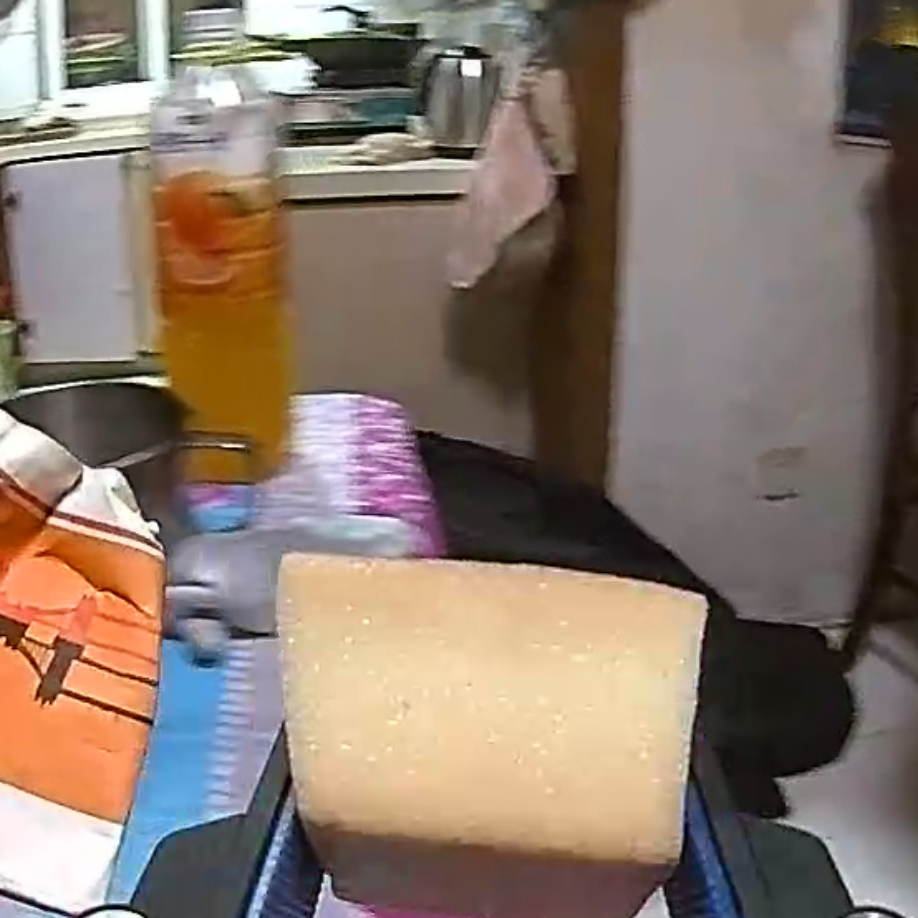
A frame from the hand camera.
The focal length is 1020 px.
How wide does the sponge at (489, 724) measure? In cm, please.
roughly 4.1 cm

